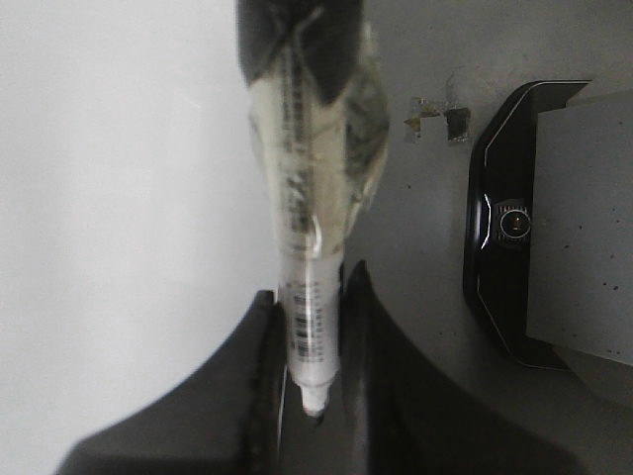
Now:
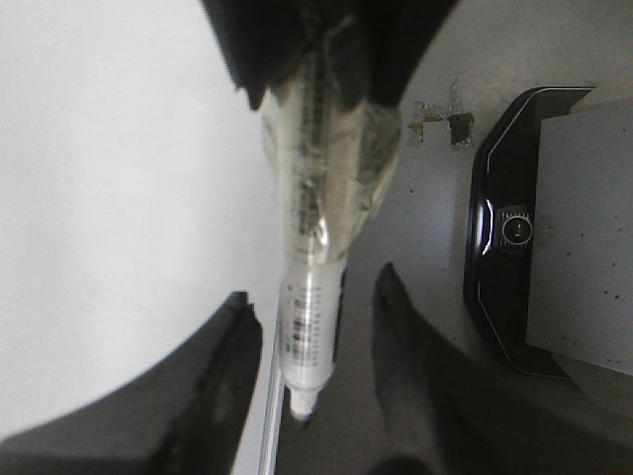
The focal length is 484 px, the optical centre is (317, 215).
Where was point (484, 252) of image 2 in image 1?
[482, 247]
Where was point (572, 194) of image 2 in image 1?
[569, 187]
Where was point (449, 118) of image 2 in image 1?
[446, 113]
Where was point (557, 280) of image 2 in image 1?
[556, 273]
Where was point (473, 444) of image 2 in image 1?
on the gripper
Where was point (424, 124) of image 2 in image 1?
[421, 119]
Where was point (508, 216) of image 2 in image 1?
[506, 209]
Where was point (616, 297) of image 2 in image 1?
[615, 288]
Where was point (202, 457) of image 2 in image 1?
on the gripper
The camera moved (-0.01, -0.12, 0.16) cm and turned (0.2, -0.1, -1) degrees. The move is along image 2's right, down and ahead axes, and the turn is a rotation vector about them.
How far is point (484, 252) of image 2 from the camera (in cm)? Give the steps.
Match in image 1: (482, 247)
Lens distortion: small
Without the rotation = (482, 247) rotated by (-0.2, 0.1, 1) degrees = (482, 252)
Shift in x = 482 - 484 = -2 px, too small to triangulate
Depth by eye ≈ 92.0 cm
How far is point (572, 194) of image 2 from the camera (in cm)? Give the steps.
Match in image 1: (569, 187)
Lens distortion: small
Without the rotation = (569, 187) rotated by (-0.2, 0.1, 1) degrees = (570, 193)
Shift in x = 570 - 572 = -2 px, too small to triangulate
Depth by eye ≈ 70.2 cm
